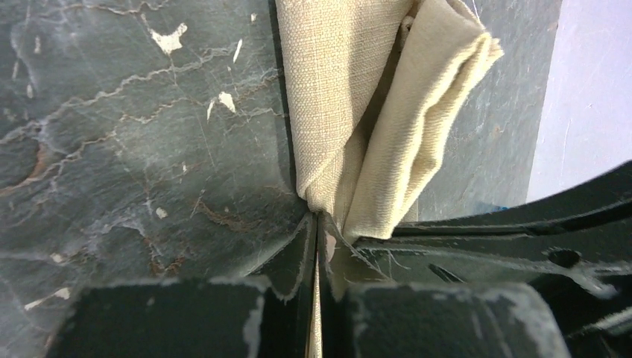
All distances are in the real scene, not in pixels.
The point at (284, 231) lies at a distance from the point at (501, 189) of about 15.2 inches.
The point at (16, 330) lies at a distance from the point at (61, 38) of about 2.9 inches.
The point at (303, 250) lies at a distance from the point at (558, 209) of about 4.2 inches.
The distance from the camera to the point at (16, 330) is 3.2 inches.
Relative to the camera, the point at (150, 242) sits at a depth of 3.9 inches.
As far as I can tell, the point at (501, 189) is 16.9 inches from the camera.
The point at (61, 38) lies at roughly 3.0 inches from the camera.
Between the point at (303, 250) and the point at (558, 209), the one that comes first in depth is the point at (303, 250).
